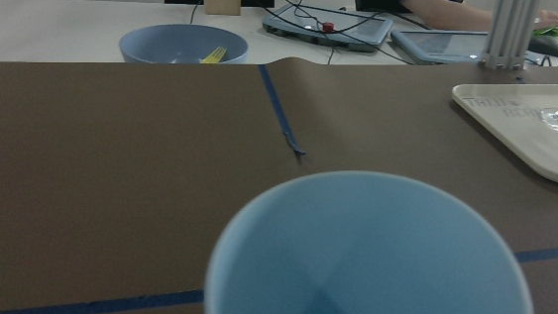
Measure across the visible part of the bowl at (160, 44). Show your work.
Physical size ≈ 19.5 cm
Edge pixels: (119, 43), (246, 43)
Apparent size = 246 − 119 = 127 px
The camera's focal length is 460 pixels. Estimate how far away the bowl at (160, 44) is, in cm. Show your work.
Distance = focal length × physical size ÷ apparent size = 460 × 19.5 ÷ 127 = 70.6 cm
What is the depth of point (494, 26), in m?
0.728
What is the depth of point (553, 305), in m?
0.325
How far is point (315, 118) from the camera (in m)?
0.539
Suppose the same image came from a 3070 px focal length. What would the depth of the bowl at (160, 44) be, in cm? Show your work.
Distance = focal length × physical size ÷ apparent size = 3070 × 19.5 ÷ 127 = 471.4 cm
